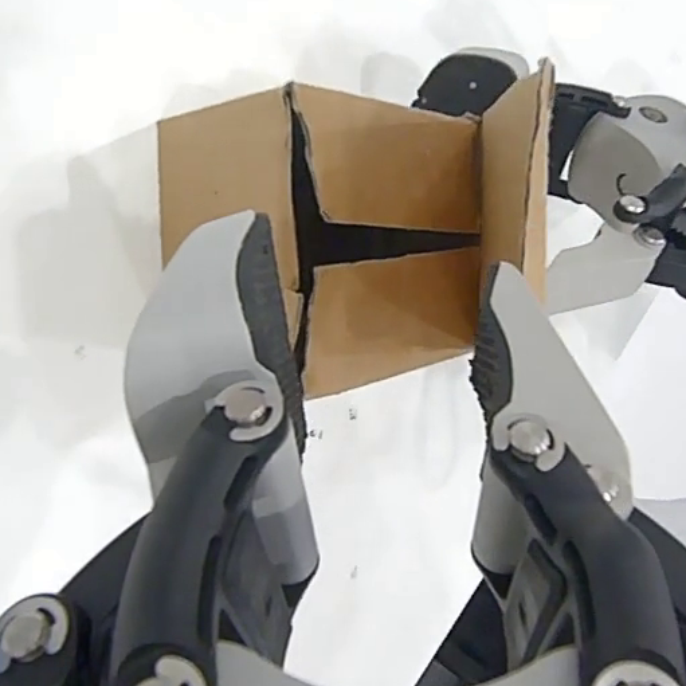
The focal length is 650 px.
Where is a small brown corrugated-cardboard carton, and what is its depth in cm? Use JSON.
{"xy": [392, 208], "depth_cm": 18.0}
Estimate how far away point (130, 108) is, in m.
0.215
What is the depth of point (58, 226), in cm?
20.2
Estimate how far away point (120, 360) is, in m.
0.219
